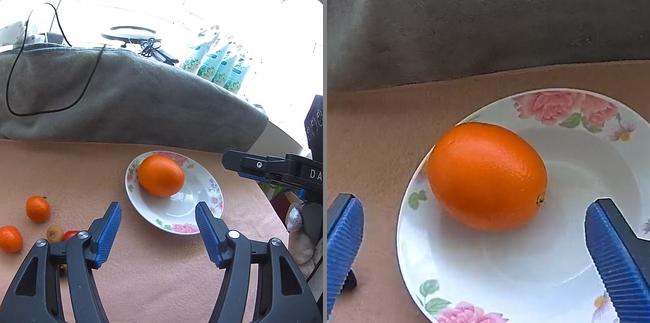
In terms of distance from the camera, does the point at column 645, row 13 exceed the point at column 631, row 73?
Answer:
no
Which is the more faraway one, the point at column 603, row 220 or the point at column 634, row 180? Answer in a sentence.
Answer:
Seen from the camera, of the point at column 603, row 220 and the point at column 634, row 180 the further one is the point at column 634, row 180.
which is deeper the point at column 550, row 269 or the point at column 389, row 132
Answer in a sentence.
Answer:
Of the pair the point at column 550, row 269 and the point at column 389, row 132, the one farther out is the point at column 389, row 132.
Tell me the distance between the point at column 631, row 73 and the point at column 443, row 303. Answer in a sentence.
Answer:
The distance from the point at column 631, row 73 to the point at column 443, row 303 is 0.211 m.
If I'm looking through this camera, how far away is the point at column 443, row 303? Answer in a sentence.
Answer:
The camera depth at the point at column 443, row 303 is 0.214 m.
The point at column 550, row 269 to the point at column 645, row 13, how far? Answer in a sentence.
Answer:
Measured point to point, the point at column 550, row 269 and the point at column 645, row 13 are 0.179 m apart.
